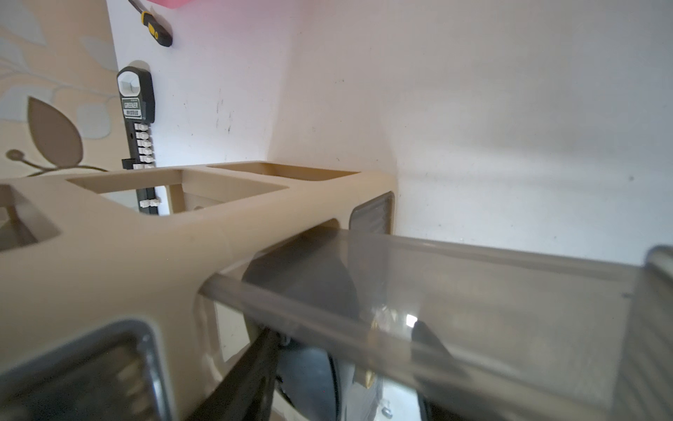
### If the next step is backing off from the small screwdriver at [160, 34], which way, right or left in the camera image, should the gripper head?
Right

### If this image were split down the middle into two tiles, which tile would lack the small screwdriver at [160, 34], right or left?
Right

